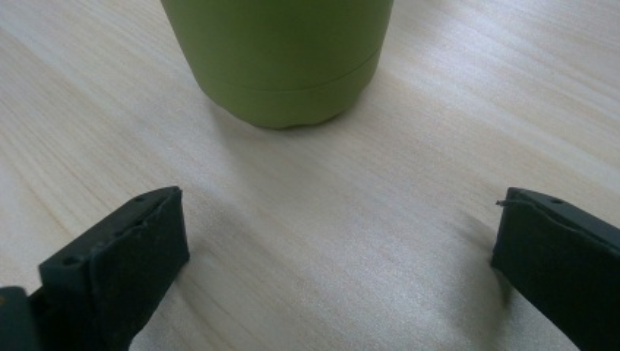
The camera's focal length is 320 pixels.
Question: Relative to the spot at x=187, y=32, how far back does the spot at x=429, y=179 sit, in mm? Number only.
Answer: 27

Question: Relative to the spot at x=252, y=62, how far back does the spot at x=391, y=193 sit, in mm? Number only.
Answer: 24

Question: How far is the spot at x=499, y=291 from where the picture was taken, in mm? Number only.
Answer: 93

